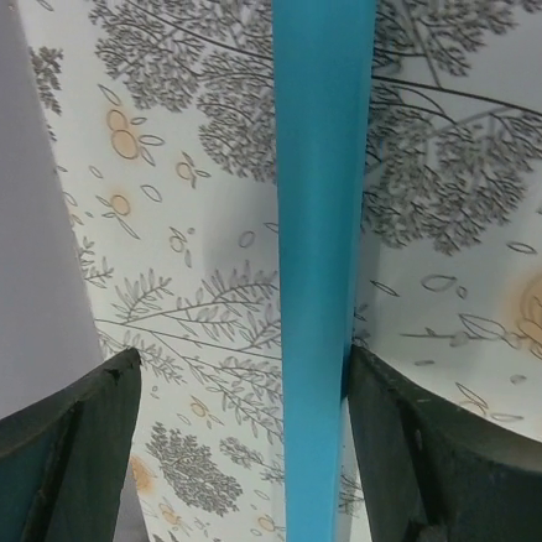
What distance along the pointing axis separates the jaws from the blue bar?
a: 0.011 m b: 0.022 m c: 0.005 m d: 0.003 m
b

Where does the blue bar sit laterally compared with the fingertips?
Right 0.017 m.

